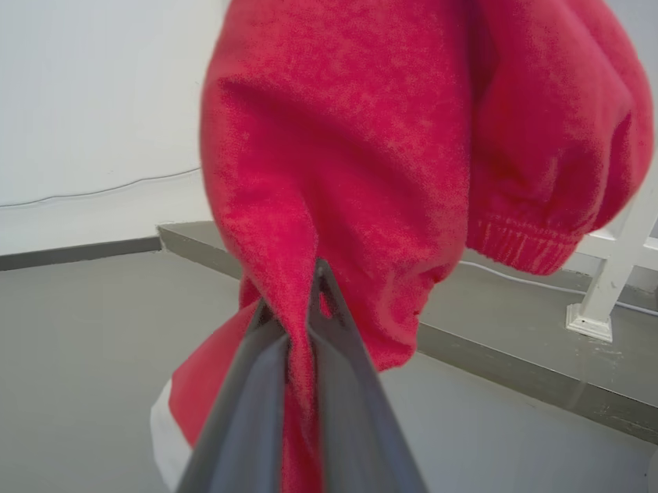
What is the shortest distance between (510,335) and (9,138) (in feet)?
3.820

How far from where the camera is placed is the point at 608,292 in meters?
0.698

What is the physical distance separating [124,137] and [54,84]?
18.4cm

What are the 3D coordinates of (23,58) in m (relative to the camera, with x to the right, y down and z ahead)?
(-0.666, -0.413, 0.745)

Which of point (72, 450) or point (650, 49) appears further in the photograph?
point (650, 49)

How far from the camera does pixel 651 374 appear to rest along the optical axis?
659mm

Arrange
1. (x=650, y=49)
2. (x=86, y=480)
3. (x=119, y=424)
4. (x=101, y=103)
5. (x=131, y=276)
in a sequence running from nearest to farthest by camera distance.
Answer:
1. (x=86, y=480)
2. (x=119, y=424)
3. (x=650, y=49)
4. (x=101, y=103)
5. (x=131, y=276)

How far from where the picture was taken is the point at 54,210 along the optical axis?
0.939 m

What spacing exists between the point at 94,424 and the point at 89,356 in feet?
0.546

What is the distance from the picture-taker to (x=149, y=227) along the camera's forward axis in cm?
103.4

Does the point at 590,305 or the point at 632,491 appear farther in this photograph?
the point at 590,305

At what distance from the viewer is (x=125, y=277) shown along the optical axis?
95.8 centimetres

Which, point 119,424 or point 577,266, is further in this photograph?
point 577,266

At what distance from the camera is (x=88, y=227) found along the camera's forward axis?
988 mm

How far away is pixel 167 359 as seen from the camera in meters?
0.739

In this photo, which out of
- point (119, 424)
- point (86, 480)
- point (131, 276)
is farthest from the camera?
point (131, 276)

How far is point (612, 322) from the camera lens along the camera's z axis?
761 mm

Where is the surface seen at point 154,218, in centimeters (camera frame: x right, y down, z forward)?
(-48.9, -7.7, 102.4)

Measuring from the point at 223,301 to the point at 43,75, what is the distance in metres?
0.655

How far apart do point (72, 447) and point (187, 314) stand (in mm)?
331

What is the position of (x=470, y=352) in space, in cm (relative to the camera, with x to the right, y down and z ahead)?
(24.9, 18.9, 71.9)

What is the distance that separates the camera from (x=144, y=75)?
83.0 cm

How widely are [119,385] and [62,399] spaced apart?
101mm
